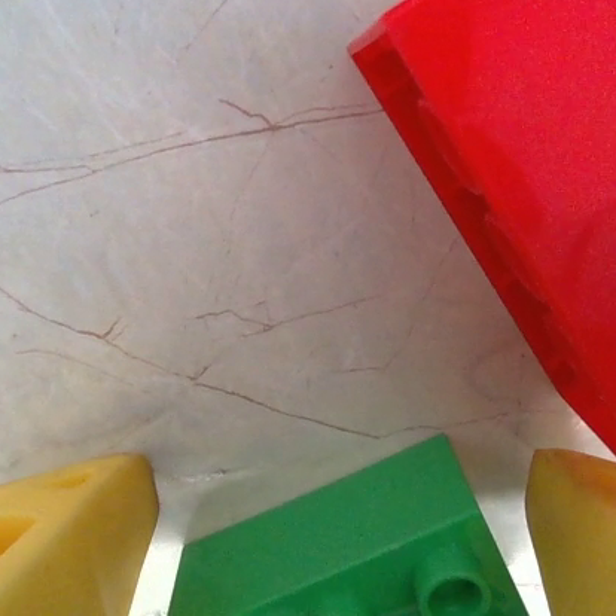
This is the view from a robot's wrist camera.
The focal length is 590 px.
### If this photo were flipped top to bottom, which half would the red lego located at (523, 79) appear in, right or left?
right

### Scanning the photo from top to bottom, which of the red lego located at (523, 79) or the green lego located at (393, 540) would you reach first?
the red lego

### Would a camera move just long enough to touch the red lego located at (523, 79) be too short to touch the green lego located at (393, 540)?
yes

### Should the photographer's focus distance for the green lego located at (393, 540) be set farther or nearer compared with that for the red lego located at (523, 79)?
farther

